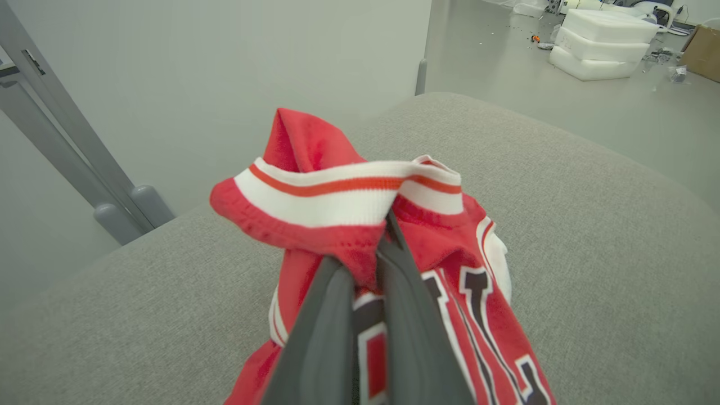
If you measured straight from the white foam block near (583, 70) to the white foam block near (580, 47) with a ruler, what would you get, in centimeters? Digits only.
16.9

